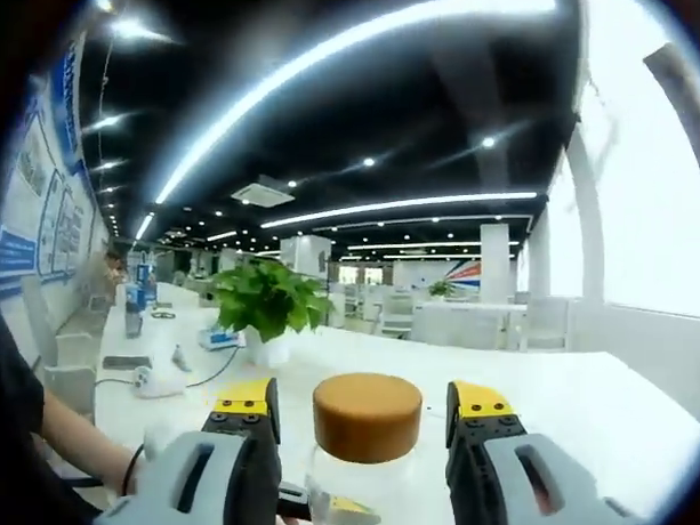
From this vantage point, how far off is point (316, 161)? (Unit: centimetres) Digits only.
326.3
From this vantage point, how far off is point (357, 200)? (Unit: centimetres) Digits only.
439.6
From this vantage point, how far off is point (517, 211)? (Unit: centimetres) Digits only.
395.6
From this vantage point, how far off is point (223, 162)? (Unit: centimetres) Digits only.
315.8
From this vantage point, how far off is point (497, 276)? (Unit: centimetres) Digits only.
415.5
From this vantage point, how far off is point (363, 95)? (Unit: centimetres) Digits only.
200.7
